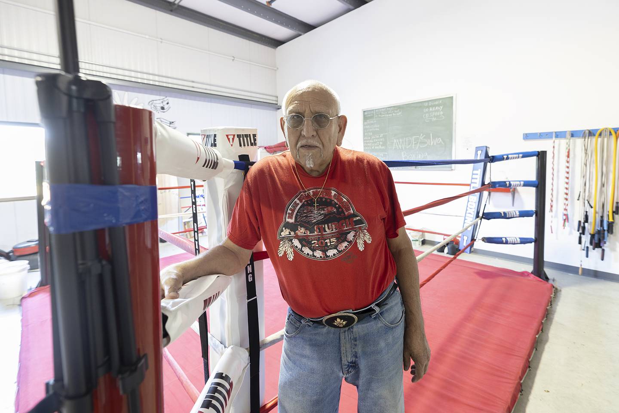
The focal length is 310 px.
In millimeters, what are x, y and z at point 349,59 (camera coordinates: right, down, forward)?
(672, -2482, 5195)

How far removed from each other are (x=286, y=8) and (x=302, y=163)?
216 inches

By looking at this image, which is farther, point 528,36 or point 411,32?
point 411,32

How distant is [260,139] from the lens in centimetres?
663

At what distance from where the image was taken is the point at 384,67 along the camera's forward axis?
4.66m

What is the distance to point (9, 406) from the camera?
145 centimetres

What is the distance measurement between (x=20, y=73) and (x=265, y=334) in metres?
4.82

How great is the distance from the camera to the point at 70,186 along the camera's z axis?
238 millimetres

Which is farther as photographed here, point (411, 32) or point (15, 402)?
point (411, 32)

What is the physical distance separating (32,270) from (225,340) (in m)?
4.41

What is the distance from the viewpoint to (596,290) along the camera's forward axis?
2.68 metres

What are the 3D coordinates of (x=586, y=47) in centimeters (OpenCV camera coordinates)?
(266, -153, 295)

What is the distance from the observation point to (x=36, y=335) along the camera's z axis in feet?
6.20

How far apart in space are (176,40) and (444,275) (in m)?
5.54

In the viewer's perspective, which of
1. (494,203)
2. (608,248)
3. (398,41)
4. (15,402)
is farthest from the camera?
(398,41)

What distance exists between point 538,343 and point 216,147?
2163mm

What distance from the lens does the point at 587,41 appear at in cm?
294

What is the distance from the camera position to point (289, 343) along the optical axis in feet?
2.91

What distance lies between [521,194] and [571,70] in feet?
4.27

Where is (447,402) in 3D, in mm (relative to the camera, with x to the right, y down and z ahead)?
(587, 832, 1309)

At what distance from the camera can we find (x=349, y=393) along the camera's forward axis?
1.37 m

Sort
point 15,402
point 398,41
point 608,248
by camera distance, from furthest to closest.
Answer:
point 398,41, point 608,248, point 15,402

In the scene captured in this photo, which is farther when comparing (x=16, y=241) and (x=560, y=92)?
(x=16, y=241)
